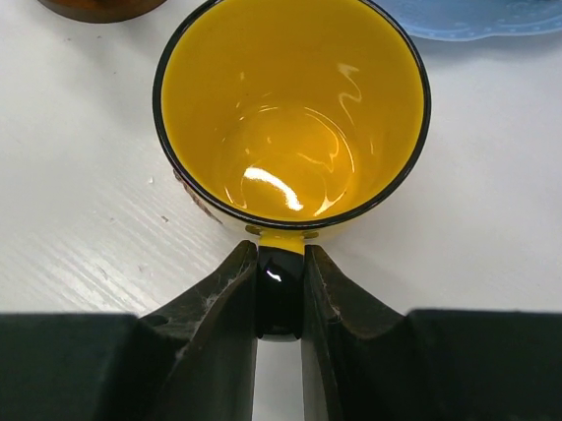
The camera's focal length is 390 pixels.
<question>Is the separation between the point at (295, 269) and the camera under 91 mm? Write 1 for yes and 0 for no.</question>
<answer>0</answer>
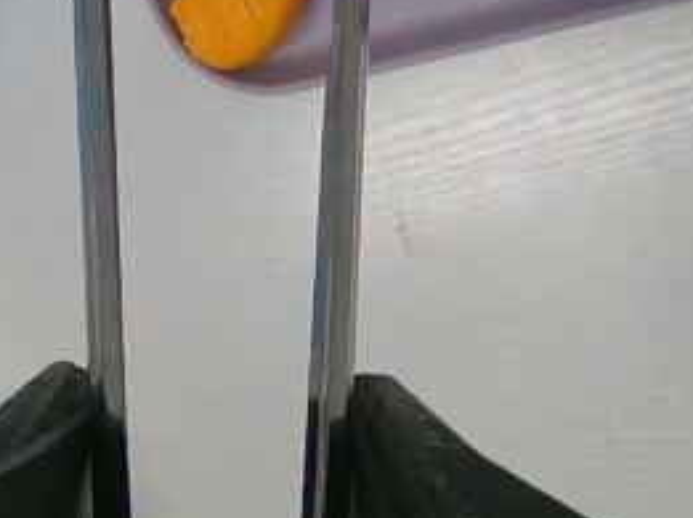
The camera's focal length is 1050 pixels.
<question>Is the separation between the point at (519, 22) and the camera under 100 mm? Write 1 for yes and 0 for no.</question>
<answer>0</answer>
